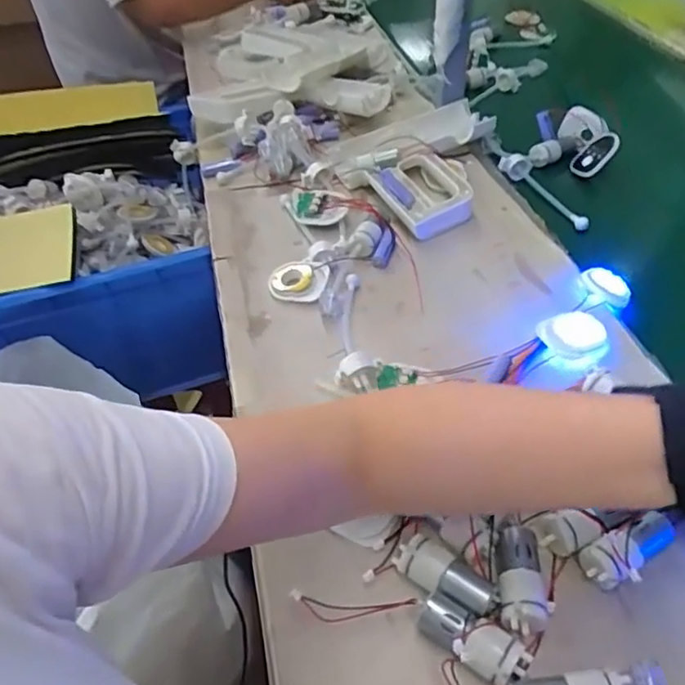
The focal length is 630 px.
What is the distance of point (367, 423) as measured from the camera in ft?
1.180

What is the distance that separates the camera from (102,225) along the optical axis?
2.645 ft

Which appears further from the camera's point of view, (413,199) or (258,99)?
(258,99)

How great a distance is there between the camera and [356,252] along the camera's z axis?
63.0cm

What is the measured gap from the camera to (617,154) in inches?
29.00

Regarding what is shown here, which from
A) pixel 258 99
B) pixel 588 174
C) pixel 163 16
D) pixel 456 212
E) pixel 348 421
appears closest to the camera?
pixel 348 421

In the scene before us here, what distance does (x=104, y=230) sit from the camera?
2.610 ft

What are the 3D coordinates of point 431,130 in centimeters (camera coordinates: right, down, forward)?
(10.7, -25.7, 76.3)

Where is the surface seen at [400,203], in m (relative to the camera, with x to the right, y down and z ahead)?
(0.062, -0.151, 0.680)

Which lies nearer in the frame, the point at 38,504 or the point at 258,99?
the point at 38,504

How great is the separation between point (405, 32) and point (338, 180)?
1.219 m

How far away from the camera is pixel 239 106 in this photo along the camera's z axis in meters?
0.790

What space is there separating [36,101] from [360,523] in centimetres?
85.8

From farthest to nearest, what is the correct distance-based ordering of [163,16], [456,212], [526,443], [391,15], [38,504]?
[391,15] > [163,16] > [456,212] > [526,443] > [38,504]

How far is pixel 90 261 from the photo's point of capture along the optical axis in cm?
79.2

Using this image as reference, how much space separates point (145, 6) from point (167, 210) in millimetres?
568

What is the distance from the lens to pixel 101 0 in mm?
1040

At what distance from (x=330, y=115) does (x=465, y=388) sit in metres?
0.607

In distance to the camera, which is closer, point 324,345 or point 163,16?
point 324,345

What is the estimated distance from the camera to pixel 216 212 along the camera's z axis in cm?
73.2

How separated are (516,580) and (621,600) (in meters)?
0.069

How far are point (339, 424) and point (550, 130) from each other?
22.78 inches

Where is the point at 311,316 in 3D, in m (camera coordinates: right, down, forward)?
(-0.029, -0.024, 0.582)
